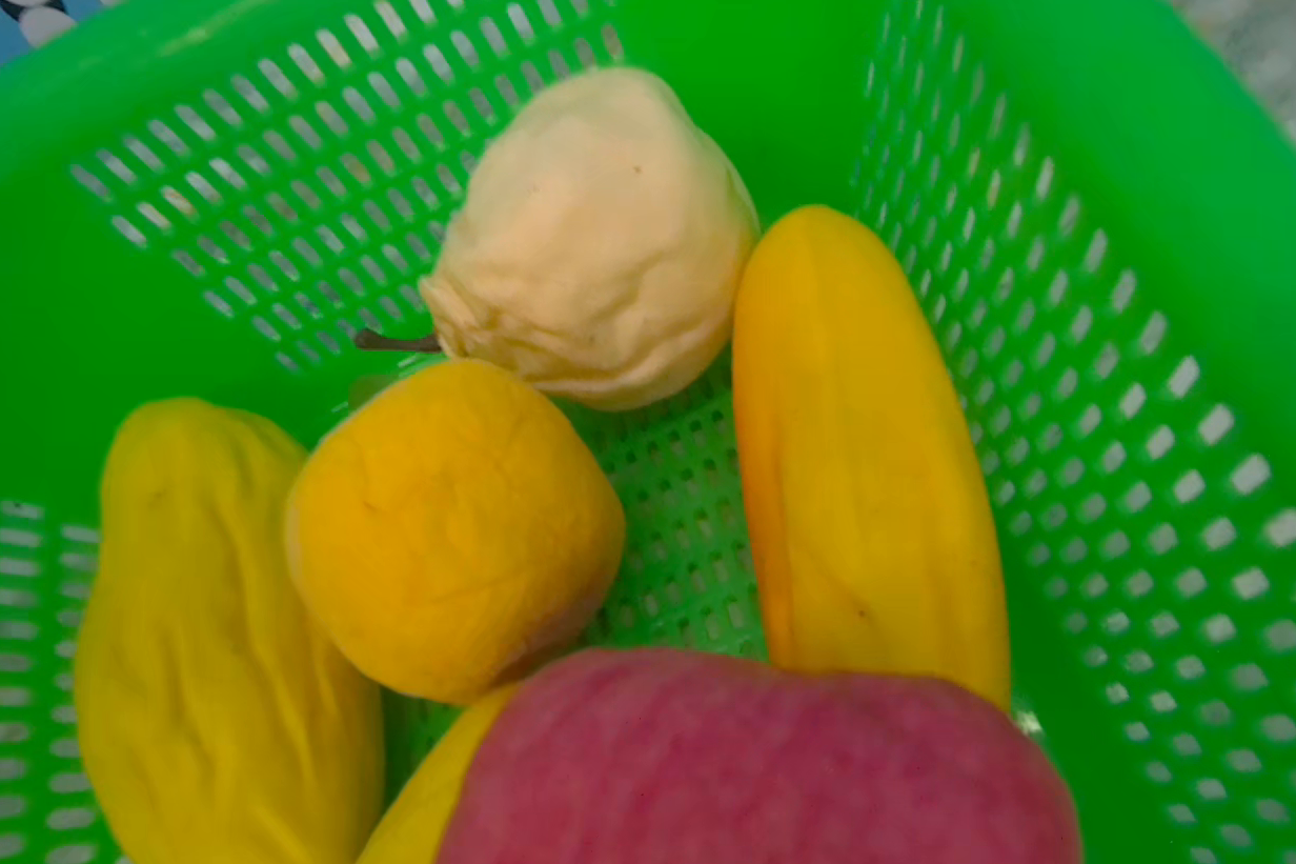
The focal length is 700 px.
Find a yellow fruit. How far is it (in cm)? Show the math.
Pixel: (864, 489)
Edges: (743, 483), (973, 447)
Span in pixels = sqrt((973 - 743)^2 + (483 - 447)^2) = 233 px
True span ≈ 4.4 cm
Depth = focal length * true span / span in pixels = 700 * 4.4 / 233 = 13.2 cm
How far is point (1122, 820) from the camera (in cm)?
14.1
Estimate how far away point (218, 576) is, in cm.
15.8
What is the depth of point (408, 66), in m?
0.163
